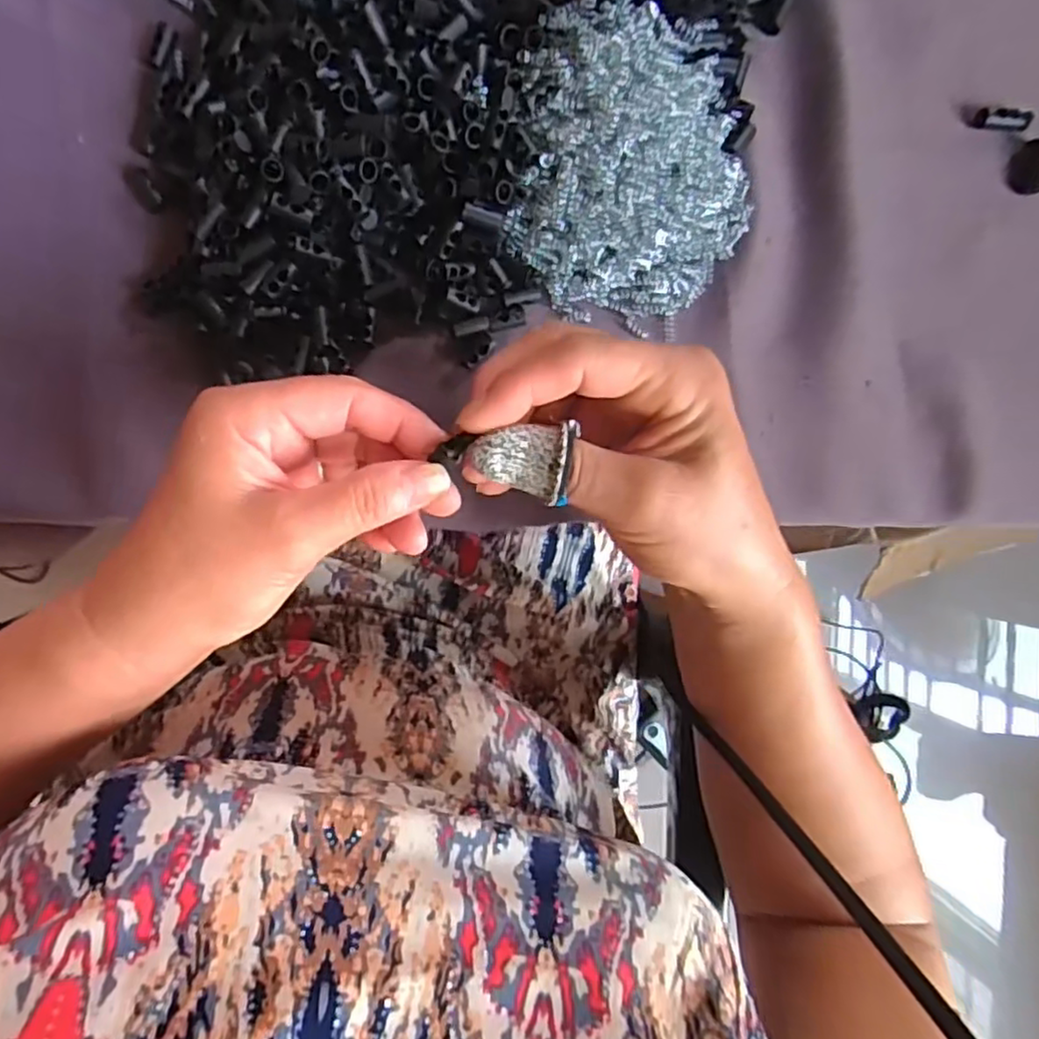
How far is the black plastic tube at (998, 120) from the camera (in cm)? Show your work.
Edges: (970, 118), (1032, 123)
Actual span ≈ 3.0 cm
Apparent span = √((1032 - 970)² + (123 - 118)²) = 62 px
Focal length ≈ 660 px
Distance from the camera = focal length × actual span / apparent span = 660 × 3.0 / 62 = 31.9 cm
